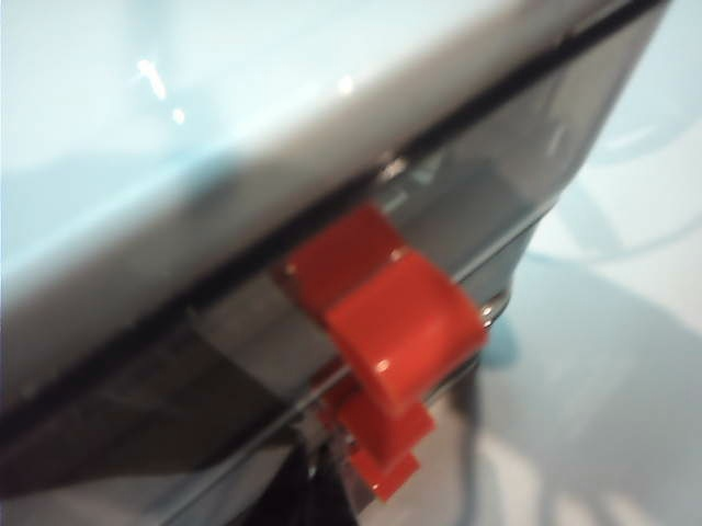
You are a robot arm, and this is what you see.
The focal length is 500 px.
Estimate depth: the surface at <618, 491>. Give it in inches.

The surface at <618, 491> sits about 6.7 in away.

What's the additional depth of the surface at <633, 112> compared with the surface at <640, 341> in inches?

Roughly 2.6 in.

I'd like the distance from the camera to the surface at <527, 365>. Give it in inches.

It's 7.6 in away.

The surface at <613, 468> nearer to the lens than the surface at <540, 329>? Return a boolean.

True

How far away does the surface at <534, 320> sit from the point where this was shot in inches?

The camera is 8.0 in from the surface at <534, 320>.

